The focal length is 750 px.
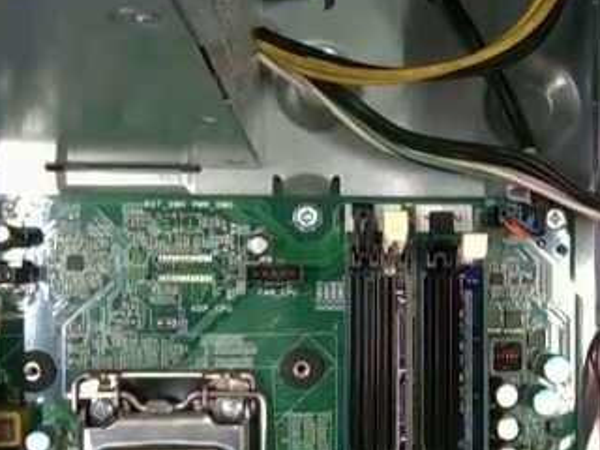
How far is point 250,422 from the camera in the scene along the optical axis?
0.208 m

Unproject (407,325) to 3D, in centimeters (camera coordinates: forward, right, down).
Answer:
(20.5, 3.0, 2.8)

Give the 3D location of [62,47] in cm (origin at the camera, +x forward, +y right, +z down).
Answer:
(10.1, -3.1, -2.3)

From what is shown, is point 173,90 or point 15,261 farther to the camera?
point 15,261

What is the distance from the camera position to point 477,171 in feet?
0.694

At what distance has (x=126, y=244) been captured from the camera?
0.214 meters

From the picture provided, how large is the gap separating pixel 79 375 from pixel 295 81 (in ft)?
0.332

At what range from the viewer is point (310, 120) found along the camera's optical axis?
225 mm

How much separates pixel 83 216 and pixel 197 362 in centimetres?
5.2

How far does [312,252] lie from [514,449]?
0.079 meters

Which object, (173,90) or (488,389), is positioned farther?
(488,389)

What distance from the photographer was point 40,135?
0.564 ft

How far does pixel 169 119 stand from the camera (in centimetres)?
14.9

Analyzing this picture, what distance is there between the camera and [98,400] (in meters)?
0.209

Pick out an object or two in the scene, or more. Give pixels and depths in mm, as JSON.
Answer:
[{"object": "motherboard", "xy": [197, 269], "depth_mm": 214}]

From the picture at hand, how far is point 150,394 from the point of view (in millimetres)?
211

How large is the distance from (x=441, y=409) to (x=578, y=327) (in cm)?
5.3

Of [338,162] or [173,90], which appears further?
[338,162]
